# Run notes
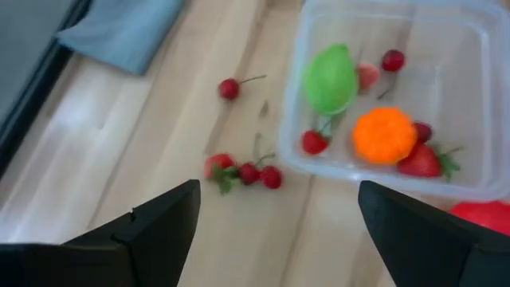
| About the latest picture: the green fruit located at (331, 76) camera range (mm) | 233 |
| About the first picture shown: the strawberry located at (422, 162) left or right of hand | right |
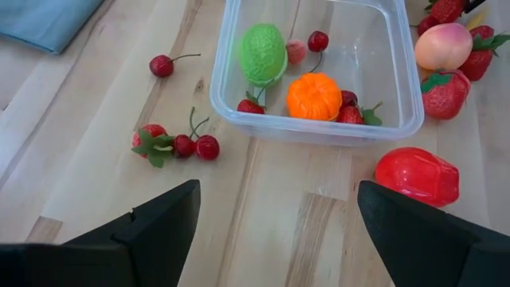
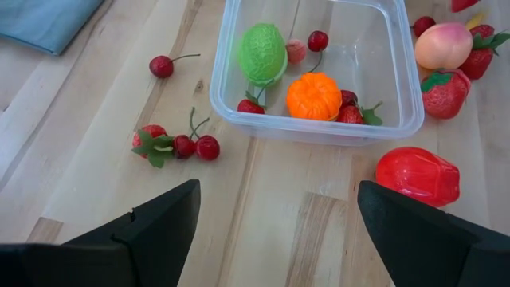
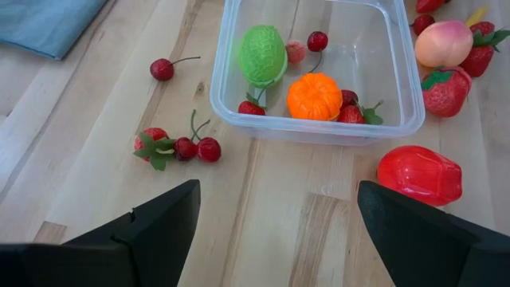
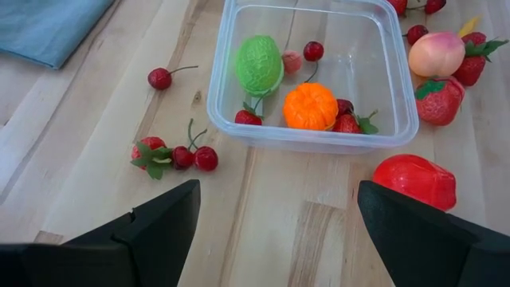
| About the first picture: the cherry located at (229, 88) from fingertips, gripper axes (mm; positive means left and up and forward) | [41, 17, 191] |
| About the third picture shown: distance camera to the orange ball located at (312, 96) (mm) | 235 |
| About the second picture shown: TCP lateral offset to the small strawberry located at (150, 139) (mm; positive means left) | 102 |
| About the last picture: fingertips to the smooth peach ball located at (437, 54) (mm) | 273 |
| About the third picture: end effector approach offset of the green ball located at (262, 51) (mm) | 159 |
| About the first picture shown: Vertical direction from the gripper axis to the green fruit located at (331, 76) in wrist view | up |
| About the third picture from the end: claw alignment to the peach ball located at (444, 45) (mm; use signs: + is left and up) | [-186, 64] |
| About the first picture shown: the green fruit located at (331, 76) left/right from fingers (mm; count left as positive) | -56 |
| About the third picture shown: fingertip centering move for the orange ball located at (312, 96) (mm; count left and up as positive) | [-40, 18] |
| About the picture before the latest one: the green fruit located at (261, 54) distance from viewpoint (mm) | 240 |
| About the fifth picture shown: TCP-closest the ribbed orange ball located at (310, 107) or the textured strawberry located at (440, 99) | ribbed orange ball |
